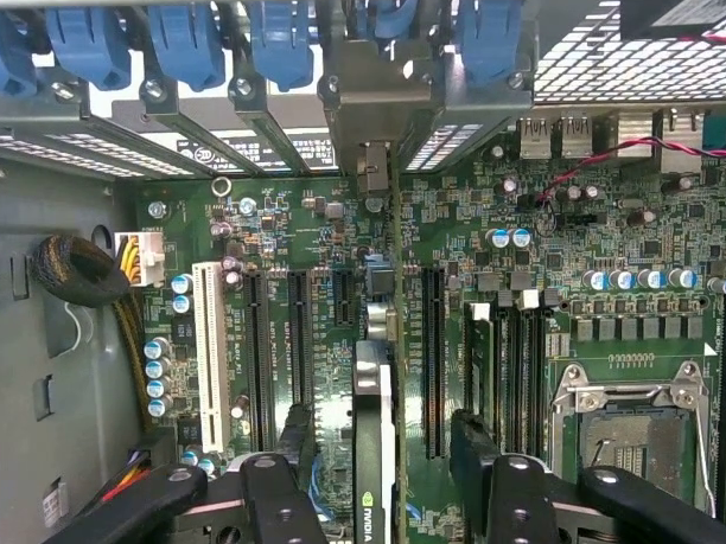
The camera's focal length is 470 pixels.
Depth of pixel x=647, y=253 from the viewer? 21.8 cm
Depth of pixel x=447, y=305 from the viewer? 21.9 cm
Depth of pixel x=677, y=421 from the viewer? 22.3 cm
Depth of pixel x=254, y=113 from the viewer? 11.0 cm
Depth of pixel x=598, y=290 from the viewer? 21.9 cm
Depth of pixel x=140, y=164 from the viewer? 17.2 cm
